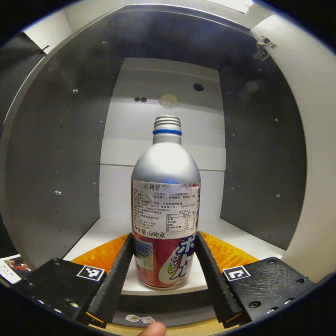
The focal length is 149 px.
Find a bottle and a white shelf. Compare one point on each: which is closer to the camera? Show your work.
Bottle: pixel (165, 205), depth ≈ 9.5 cm
White shelf: pixel (244, 239), depth ≈ 24.7 cm
Comparison: 9.5 < 24.7
Closer: bottle
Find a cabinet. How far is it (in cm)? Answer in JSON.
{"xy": [57, 154], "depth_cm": 15.2}
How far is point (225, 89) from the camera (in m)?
0.40
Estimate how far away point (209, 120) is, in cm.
42.1
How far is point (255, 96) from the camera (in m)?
0.26
